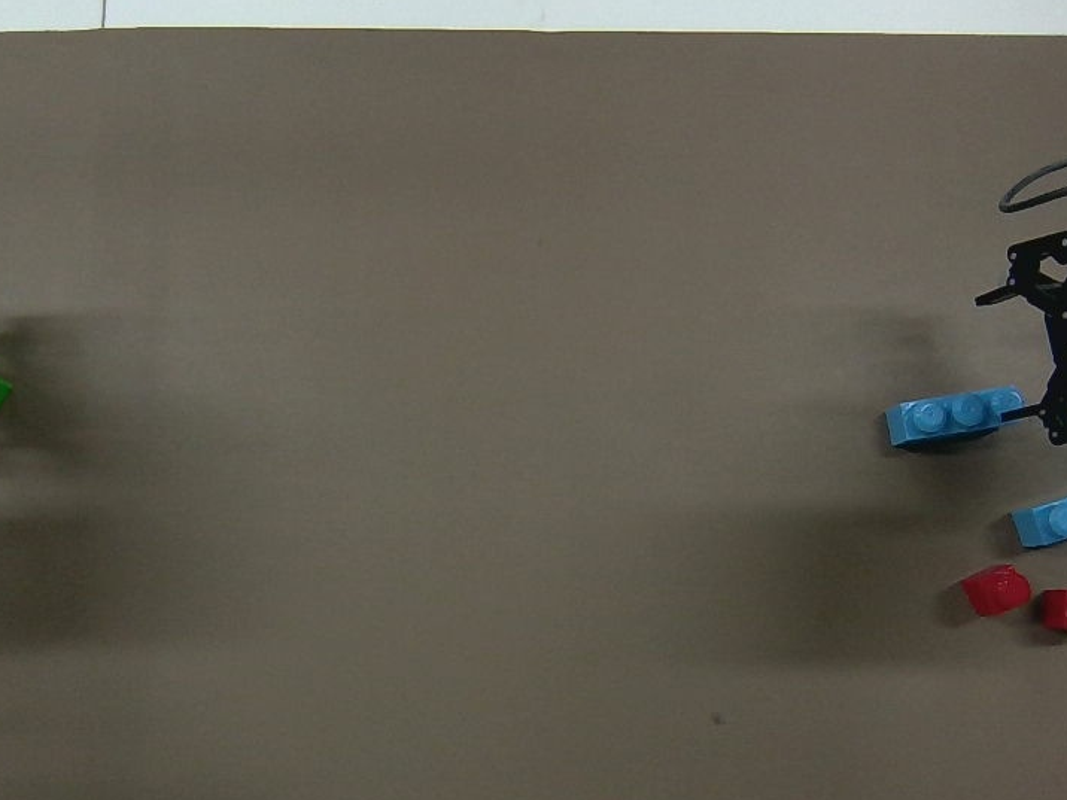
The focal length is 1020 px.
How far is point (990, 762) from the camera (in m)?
0.830
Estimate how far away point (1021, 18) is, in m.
0.904
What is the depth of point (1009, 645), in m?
0.841
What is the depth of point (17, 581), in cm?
84.3
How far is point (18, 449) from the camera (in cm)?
85.3
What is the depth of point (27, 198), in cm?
88.2
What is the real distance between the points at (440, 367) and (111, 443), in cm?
28.2
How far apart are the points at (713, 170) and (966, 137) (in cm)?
22.3
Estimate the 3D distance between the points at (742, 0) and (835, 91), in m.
0.117
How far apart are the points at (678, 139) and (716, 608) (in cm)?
40.4
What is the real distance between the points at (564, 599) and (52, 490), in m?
0.435
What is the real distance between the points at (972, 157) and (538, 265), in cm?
38.9
